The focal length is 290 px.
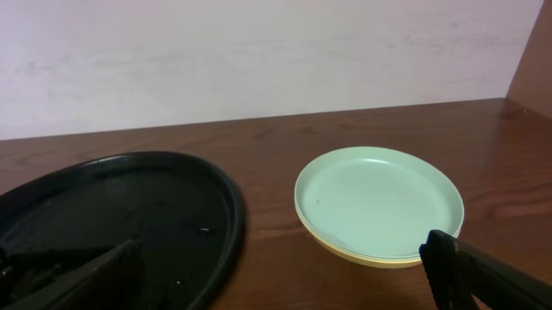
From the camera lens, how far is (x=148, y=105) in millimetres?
590

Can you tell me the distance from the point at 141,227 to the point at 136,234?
0.038ft

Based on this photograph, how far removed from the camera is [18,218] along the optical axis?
37.5 cm

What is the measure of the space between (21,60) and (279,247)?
1.954ft

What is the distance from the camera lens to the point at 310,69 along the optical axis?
0.58 metres

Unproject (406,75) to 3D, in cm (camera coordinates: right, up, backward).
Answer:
(27.6, 16.7, -60.1)

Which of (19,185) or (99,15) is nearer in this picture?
(19,185)

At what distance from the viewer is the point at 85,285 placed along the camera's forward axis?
72 mm

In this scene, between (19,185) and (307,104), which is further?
(307,104)

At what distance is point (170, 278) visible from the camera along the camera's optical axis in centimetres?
28.2

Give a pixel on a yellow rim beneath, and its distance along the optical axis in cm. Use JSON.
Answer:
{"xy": [361, 258], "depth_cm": 27.1}

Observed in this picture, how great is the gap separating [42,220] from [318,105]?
50.8 centimetres

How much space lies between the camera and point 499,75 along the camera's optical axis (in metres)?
0.61

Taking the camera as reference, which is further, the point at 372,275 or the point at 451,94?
the point at 451,94

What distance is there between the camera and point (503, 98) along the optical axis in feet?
2.07

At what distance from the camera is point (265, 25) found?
0.53 m

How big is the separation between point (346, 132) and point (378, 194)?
199mm

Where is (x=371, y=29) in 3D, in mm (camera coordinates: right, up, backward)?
(184, 243, -549)
